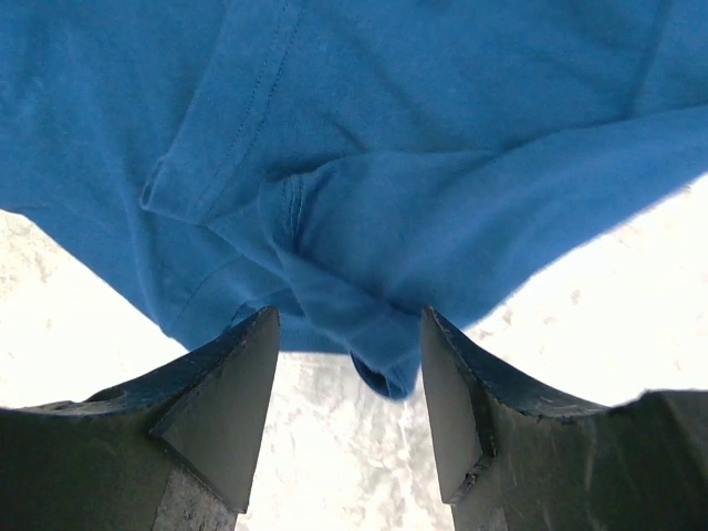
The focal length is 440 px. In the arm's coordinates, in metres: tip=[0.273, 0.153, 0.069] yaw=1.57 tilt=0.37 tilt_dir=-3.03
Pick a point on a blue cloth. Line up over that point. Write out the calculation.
Blue cloth: pixel (347, 165)
Where the gripper would land: (353, 276)
Offset right in the picture ≈ -0.003 m
Offset up in the picture ≈ 0.039 m
Picture right, in the arm's axes = (cos(yaw), sin(yaw)) = (cos(1.57), sin(1.57)) = (0.001, 1.000)
Picture up, in the arm's axes = (-sin(yaw), cos(yaw)) = (-1.000, 0.001)
Move = offset right * picture right + offset up * picture up = -0.003 * (0.001, 1.000) + 0.039 * (-1.000, 0.001) = (-0.039, -0.003) m
Target = tip + move = (0.273, 0.153) + (-0.039, -0.003) = (0.234, 0.150) m
Length of the move = sqrt((-0.039)^2 + (-0.003)^2) = 0.039 m
Lined up already (within 0.02 m)? 0.039 >= 0.02, so no
